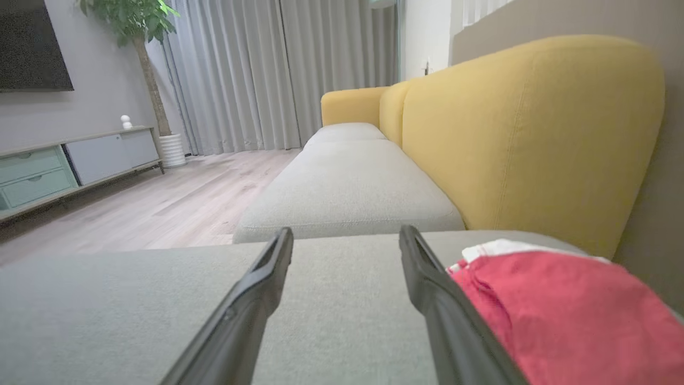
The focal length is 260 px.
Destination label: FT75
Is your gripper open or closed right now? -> My gripper is open.
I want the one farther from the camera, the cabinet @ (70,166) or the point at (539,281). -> The cabinet @ (70,166).
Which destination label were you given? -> FT75
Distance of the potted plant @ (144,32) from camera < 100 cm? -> No.
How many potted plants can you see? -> Just one
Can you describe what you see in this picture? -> I see a living room with a grey and yellow sofa, red and white fabric on the seat near my gripper, and a plant, a low cabinet and grey curtains in the background.
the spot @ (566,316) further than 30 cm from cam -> No.
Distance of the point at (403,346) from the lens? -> 23.2 cm.
